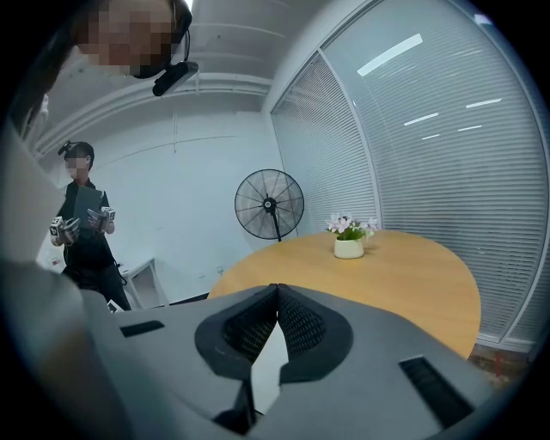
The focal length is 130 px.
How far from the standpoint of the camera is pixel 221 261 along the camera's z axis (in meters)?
1.540

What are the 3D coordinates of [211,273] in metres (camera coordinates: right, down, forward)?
(-0.854, 0.698, 1.490)

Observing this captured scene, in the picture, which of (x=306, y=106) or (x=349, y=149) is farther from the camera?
(x=306, y=106)

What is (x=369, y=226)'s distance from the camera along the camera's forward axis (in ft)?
1.495

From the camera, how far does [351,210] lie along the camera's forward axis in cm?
95.9

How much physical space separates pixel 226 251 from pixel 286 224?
840mm

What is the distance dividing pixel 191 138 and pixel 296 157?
55.47 inches

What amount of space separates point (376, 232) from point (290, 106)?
154.1 centimetres

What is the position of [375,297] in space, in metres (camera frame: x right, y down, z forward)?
(0.241, 0.194, 0.247)

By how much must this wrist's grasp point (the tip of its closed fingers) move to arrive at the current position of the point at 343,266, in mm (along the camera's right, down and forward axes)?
(245, 121, 326)

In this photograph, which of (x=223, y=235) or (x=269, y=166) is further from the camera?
(x=269, y=166)

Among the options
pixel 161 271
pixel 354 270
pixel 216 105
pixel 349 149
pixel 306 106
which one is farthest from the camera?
pixel 216 105

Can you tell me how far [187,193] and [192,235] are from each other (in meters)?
0.517

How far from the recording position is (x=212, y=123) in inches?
57.55

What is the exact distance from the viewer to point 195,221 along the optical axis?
4.654ft

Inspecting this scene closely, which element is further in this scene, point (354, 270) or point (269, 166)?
point (269, 166)

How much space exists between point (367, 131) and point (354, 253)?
32.18 inches

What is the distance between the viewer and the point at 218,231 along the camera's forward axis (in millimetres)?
1526

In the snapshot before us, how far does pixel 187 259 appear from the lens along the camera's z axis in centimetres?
137.3

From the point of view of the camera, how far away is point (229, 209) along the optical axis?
5.167 ft

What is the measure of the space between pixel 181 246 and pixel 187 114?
1813 mm

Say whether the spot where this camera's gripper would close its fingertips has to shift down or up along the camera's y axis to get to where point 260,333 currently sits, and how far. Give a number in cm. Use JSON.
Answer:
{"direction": "down", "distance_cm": 2.8}

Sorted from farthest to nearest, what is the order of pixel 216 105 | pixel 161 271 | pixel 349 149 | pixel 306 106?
1. pixel 216 105
2. pixel 161 271
3. pixel 306 106
4. pixel 349 149

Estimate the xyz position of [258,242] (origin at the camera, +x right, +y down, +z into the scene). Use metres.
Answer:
(-0.271, 0.314, 1.714)

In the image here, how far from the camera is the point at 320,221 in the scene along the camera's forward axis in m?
1.300

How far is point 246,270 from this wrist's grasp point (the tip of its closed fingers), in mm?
523

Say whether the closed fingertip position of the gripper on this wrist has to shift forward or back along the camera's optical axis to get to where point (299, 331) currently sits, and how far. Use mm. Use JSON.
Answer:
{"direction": "back", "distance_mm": 38}
